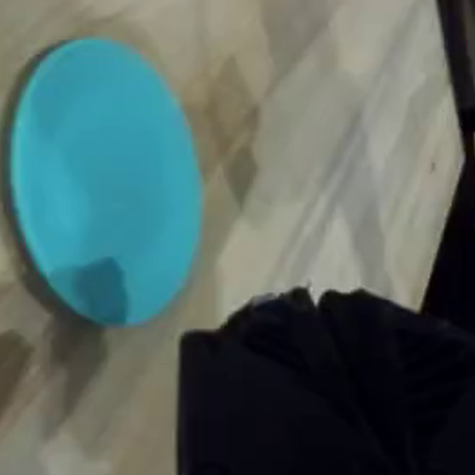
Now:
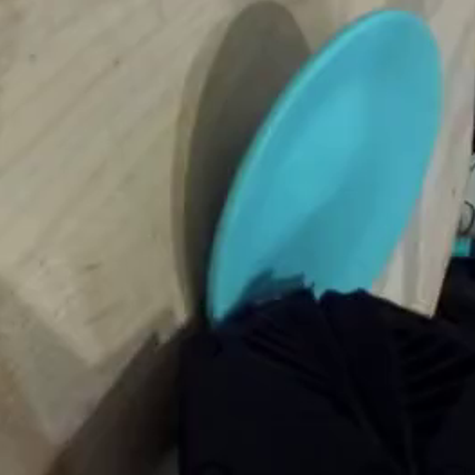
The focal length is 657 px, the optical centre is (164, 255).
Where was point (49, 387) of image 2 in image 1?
out of view
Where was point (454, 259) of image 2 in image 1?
out of view
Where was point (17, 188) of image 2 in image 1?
out of view
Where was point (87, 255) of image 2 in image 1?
out of view
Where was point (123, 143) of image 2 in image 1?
out of view
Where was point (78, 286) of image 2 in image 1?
out of view
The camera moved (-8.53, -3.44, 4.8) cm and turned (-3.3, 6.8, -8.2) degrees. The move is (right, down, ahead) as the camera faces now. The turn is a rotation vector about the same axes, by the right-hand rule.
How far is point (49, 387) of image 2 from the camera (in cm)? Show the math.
In image 1: out of view, so can't triangulate
Depth by eye ≈ 12.2 cm
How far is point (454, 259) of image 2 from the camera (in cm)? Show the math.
In image 1: out of view, so can't triangulate
Depth by eye ≈ 230.1 cm
